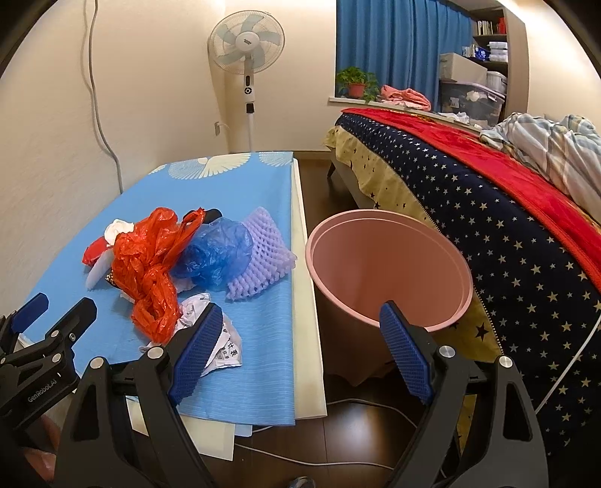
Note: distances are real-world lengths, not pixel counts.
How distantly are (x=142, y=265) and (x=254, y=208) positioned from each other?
23.5cm

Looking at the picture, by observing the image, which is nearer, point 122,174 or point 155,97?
point 122,174

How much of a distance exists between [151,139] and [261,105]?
105.5 cm

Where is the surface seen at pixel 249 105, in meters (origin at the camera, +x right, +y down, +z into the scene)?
(-0.319, -0.885, 1.224)

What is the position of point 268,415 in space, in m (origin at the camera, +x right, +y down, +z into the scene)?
(-0.024, 0.127, 0.139)

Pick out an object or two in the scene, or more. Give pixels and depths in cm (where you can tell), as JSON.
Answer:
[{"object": "white cable", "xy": [339, 463]}, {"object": "blue bag", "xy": [218, 255], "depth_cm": 23.1}, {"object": "pink bin", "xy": [391, 270], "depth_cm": 43.4}, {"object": "star-patterned cover", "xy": [488, 233], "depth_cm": 23.5}]

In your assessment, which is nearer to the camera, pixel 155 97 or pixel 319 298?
pixel 319 298

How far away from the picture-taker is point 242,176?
520 mm

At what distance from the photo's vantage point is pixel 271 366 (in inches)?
6.73

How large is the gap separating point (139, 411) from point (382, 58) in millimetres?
2668

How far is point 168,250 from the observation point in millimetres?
202

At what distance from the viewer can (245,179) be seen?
1.645 ft

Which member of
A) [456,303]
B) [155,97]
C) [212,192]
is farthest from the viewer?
[155,97]

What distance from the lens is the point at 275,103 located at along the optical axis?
1393 millimetres

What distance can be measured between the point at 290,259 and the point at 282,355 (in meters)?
0.094

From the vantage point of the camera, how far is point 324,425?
0.354 m

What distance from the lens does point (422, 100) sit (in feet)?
4.552

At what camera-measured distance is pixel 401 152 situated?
0.462 meters
